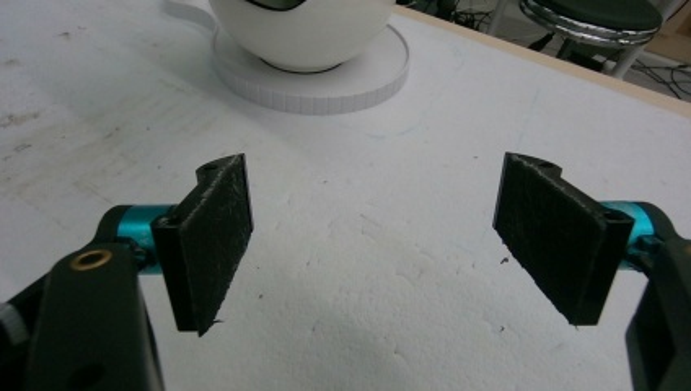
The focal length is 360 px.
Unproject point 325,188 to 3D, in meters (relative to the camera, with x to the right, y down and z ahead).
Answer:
(-0.012, -0.004, 0.213)

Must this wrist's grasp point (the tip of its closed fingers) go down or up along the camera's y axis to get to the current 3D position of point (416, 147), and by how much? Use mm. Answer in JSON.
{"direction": "up", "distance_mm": 40}

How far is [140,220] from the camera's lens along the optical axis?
8.2cm

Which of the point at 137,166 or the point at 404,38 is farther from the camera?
the point at 404,38

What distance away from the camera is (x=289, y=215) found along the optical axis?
19.8 centimetres

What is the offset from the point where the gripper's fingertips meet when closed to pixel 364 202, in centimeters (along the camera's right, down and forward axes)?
(0.2, -0.2, 9.6)

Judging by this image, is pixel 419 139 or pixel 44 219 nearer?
pixel 44 219

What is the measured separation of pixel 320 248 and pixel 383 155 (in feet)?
0.275

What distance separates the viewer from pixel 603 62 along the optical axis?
1.683m

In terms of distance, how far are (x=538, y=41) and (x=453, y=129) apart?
80.2cm

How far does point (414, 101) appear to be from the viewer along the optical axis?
0.923 feet

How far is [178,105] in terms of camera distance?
25.1 cm

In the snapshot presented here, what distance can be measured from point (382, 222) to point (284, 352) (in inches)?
3.38

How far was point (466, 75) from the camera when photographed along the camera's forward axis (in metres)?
0.315

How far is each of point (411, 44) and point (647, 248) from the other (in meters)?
0.309

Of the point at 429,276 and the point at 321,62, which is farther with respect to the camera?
the point at 321,62

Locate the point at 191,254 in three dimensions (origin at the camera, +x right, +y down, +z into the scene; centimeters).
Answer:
(-3.3, 1.3, 7.5)

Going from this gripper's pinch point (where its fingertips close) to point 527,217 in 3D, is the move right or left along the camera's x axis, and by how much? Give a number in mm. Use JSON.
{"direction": "right", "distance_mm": 42}

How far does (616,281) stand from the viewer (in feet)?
0.624

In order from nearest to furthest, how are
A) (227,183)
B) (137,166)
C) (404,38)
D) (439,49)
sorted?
(227,183)
(137,166)
(404,38)
(439,49)

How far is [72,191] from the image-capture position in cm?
19.4

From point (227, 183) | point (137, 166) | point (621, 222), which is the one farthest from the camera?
point (137, 166)

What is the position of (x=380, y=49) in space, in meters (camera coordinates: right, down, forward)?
(0.030, -0.125, 0.304)

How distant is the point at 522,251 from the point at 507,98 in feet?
0.774

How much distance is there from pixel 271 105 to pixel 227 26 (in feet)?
0.191

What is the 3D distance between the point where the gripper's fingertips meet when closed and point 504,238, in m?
0.044

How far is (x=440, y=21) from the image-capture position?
388 mm
